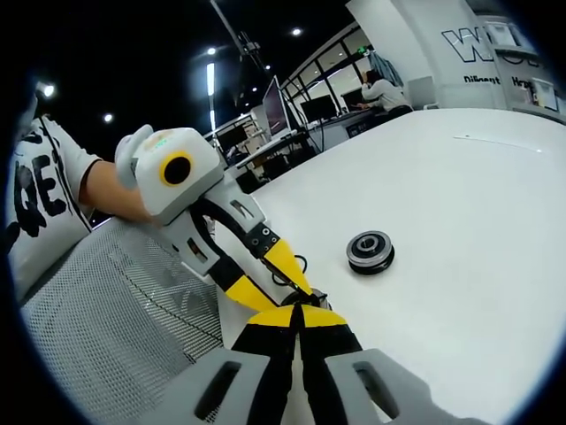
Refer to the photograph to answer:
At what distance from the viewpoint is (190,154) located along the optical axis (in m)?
0.12

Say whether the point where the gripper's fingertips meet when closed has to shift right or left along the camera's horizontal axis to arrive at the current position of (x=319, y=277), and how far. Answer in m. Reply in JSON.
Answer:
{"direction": "right", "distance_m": 0.024}

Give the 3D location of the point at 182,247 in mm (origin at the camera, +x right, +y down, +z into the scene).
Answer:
(-91, 25, 137)

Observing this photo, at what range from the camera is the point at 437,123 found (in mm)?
434

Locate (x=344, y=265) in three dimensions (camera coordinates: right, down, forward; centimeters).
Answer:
(5.2, 4.6, 17.3)

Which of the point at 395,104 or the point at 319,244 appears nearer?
the point at 319,244

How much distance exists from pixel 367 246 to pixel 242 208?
11.7 cm

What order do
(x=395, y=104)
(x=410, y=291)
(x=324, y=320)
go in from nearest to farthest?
(x=324, y=320)
(x=410, y=291)
(x=395, y=104)

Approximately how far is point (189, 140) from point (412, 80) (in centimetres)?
242.6

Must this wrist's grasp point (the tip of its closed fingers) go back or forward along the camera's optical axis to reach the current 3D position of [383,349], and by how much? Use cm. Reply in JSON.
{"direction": "back", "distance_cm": 3.8}

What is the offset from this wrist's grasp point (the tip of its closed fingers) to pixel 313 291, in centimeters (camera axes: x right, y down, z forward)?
(1.4, -0.4, 1.4)

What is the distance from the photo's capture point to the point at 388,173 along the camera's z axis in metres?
0.30

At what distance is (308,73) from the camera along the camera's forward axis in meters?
3.38

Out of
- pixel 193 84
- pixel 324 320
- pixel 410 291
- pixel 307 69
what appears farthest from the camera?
pixel 307 69

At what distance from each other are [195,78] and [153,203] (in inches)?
142.15

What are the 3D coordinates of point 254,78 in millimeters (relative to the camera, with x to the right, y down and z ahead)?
(-821, -3095, 3268)

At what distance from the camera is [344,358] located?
51mm

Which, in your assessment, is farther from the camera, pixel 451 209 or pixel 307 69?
pixel 307 69

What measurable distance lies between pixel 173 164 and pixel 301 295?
139 mm

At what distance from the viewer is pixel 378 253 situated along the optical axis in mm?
142

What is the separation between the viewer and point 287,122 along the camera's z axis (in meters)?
0.63

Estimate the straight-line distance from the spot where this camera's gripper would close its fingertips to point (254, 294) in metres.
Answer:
0.03

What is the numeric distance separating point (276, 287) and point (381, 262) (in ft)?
0.36

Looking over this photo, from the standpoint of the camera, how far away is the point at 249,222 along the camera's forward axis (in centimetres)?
15.2

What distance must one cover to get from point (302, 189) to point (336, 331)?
0.37 m

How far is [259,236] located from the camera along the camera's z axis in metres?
0.15

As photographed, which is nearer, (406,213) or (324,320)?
(324,320)
